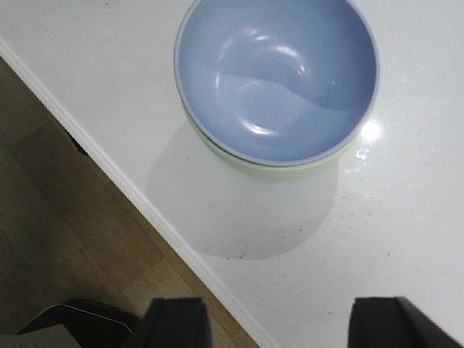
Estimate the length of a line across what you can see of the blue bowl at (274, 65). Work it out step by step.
Actual size ~ 13.3 cm
Edge pixels: (175, 78), (375, 78)
Size in the image = 375 - 175 = 200 px
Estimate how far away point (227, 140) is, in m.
0.331
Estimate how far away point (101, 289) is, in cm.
110.6
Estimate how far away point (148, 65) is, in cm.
39.5
